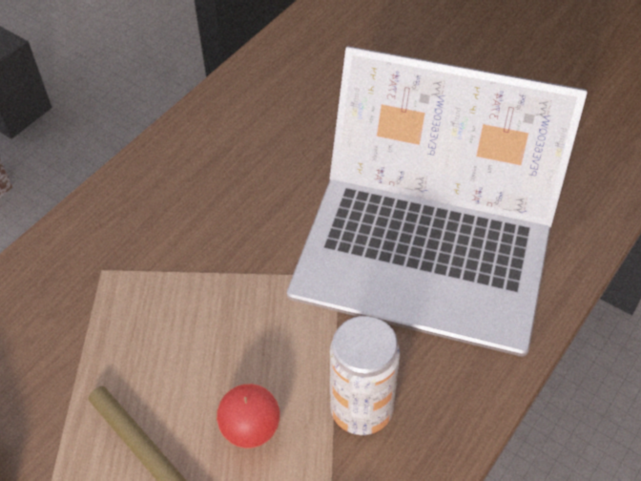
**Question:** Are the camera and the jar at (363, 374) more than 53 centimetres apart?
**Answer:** yes

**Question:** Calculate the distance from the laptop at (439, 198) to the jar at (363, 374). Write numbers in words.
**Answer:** thirty-nine centimetres

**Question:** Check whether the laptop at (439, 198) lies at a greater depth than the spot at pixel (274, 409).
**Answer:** yes

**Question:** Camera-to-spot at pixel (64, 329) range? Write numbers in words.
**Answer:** one hundred eleven centimetres

